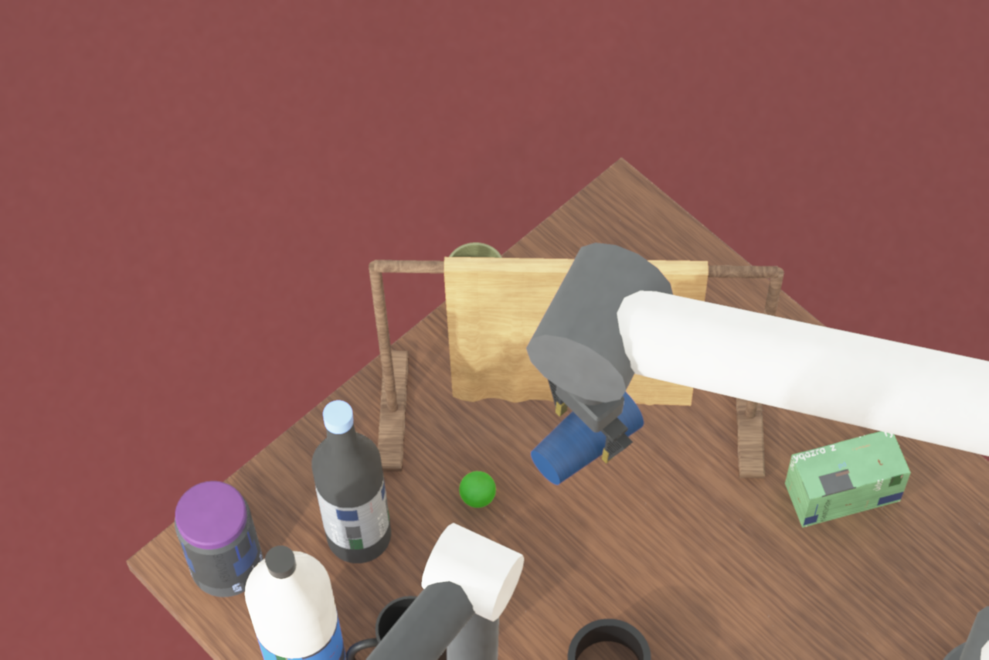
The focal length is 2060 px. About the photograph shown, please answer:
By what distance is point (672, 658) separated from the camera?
2.318 metres

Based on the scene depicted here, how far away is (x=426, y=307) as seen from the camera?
354.6 centimetres

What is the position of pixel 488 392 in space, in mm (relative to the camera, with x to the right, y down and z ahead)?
(-7, 73, 2403)

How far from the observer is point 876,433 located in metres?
2.371

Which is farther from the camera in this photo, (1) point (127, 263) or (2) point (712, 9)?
(2) point (712, 9)

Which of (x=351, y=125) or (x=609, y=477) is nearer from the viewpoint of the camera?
(x=609, y=477)

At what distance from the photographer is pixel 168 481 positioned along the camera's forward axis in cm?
338.6

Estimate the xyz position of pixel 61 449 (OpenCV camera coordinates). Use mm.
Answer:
(-720, 199, 3419)

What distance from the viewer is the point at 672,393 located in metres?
2.384

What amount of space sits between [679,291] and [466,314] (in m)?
0.236

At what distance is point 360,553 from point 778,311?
60.6cm

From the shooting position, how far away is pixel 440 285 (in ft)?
11.703

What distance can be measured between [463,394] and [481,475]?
0.097 metres

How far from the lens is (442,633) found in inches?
64.99

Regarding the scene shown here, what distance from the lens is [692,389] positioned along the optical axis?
237.5 centimetres

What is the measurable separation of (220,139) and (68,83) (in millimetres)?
319

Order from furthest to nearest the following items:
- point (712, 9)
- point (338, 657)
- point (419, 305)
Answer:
point (712, 9), point (419, 305), point (338, 657)
